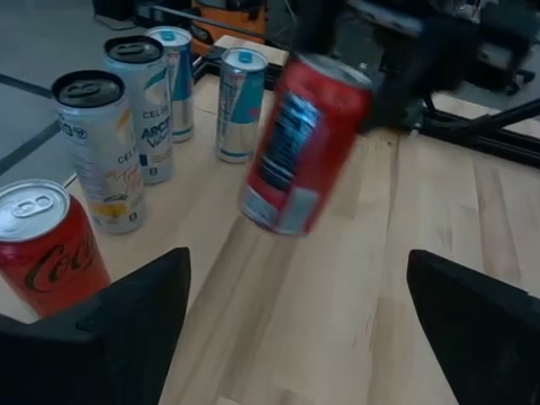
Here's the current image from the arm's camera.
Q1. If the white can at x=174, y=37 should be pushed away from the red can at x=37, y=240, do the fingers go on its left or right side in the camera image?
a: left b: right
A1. a

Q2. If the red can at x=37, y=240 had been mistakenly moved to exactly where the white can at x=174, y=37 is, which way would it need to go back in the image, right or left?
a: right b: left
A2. b

